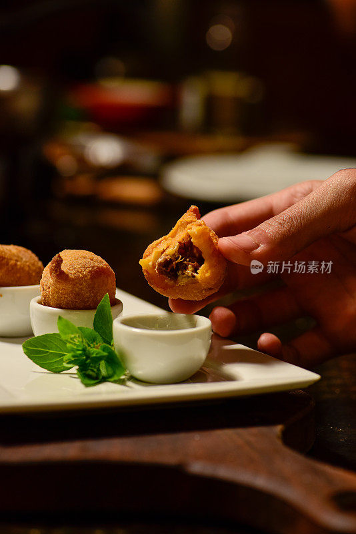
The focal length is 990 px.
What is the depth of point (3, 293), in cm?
69.0
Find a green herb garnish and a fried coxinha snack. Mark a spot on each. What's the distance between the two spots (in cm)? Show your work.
Green herb garnish: pixel (81, 349), depth ≈ 58.7 cm
Fried coxinha snack: pixel (185, 260), depth ≈ 63.2 cm
Gap across the image ≈ 8.2 cm
Depth gap = 63.2 − 58.7 = 4.5 cm
Total distance = √(gap across the image² + depth gap²) = √(8.2² + 4.5²) = 9.4 cm
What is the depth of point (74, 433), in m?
0.525
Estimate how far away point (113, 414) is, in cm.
54.7
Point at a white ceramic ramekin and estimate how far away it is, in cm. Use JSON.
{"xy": [163, 345], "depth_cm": 58.0}
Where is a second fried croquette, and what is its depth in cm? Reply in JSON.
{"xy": [77, 281], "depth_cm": 64.3}
